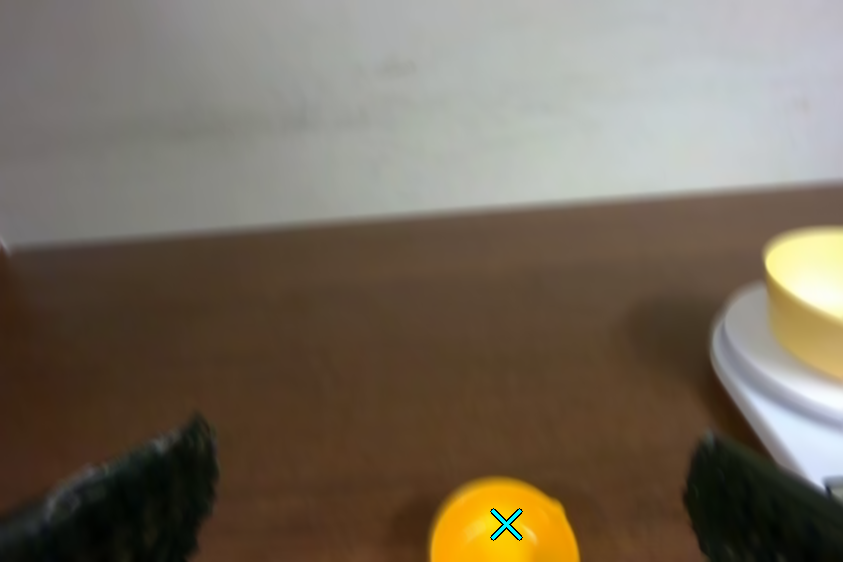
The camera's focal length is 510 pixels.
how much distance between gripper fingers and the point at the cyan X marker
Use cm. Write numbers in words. seventeen centimetres
